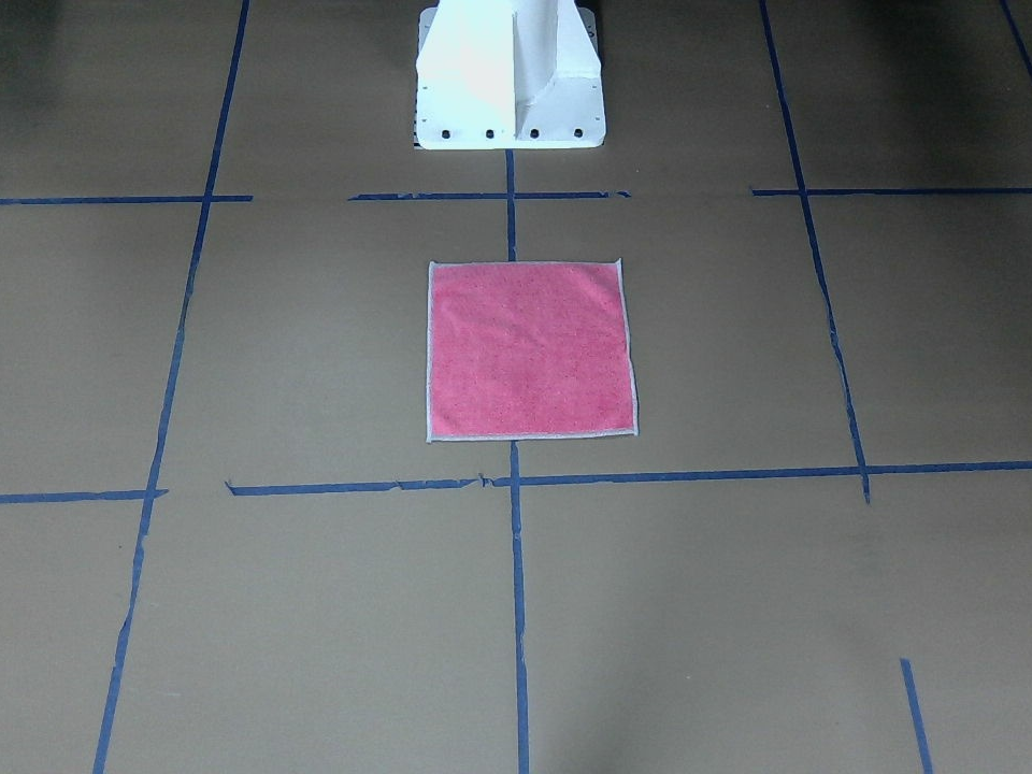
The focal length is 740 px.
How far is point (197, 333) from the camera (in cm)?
88.7
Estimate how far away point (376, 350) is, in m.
0.892
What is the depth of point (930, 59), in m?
1.137
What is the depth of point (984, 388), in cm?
91.3
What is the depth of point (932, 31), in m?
1.166
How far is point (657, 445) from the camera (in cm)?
85.7
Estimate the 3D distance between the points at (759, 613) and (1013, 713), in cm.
27.0
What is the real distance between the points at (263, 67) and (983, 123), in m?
1.048
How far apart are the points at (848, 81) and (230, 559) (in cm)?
106.6
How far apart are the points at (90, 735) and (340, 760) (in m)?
0.239
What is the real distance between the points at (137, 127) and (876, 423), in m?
1.045
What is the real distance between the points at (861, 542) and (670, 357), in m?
0.302
